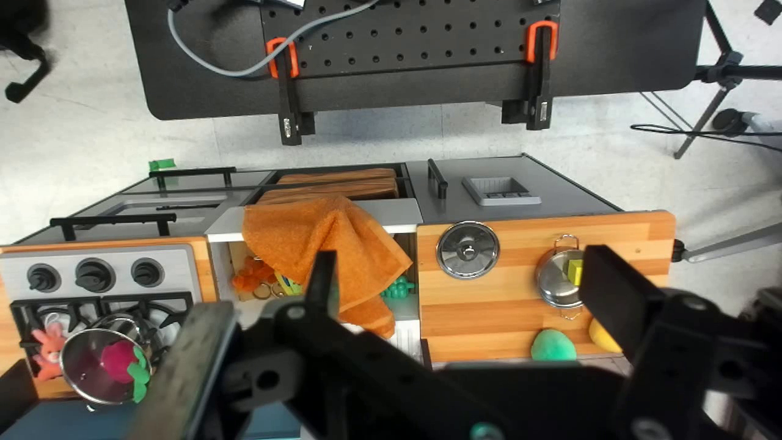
### What's the distance from my viewpoint to the small pot near (558, 291)?
A) 0.753 m
B) 0.405 m
A) 0.753 m

### Can you estimate how wide the lid near (468, 245) actually is?
A) 0.049 m
B) 0.101 m
C) 0.207 m
D) 0.024 m
B) 0.101 m

### What's the depth to the lid near (468, 245)?
A) 2.662 m
B) 1.390 m
C) 0.379 m
D) 0.726 m
D) 0.726 m

### What is the distance between the camera and the plain green ball?
A) 0.777 m
B) 3.355 m
C) 2.061 m
D) 1.266 m
A) 0.777 m

